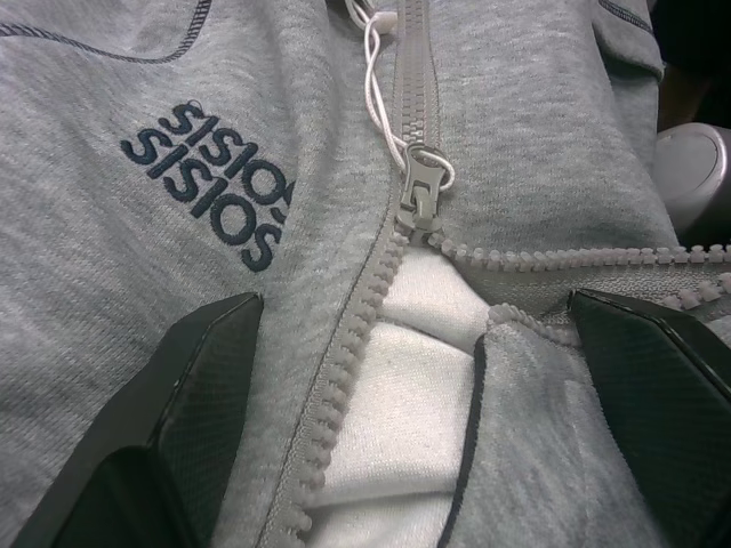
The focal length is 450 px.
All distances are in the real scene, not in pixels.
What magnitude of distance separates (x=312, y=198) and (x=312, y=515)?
0.066 m

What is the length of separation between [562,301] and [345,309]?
0.052m

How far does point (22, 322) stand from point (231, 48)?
0.289 ft

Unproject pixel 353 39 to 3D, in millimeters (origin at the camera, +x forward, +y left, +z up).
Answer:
(134, 4, 71)

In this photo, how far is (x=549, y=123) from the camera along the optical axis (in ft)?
0.369

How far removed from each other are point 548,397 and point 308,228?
62mm

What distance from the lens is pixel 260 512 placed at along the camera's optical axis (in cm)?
7.4

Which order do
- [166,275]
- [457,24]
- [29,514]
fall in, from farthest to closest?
[457,24] → [166,275] → [29,514]

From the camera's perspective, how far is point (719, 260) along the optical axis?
9.9 centimetres

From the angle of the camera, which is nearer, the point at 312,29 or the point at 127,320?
the point at 127,320

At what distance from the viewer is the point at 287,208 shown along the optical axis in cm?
10.7

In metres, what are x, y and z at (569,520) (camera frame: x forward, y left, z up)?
(0.069, -0.032, -0.038)

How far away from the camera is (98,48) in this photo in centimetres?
10.9

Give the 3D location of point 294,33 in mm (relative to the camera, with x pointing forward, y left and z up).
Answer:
(121, 19, 66)

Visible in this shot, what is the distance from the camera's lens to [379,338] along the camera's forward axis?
0.309ft

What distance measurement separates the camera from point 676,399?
7.0 centimetres

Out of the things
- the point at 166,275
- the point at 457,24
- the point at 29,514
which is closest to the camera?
the point at 29,514

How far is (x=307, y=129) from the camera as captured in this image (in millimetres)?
112

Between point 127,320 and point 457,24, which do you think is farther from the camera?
point 457,24

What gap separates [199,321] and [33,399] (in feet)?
0.088

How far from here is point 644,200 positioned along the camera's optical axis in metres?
0.106

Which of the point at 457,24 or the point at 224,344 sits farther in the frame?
the point at 457,24

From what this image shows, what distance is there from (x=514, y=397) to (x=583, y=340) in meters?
0.027
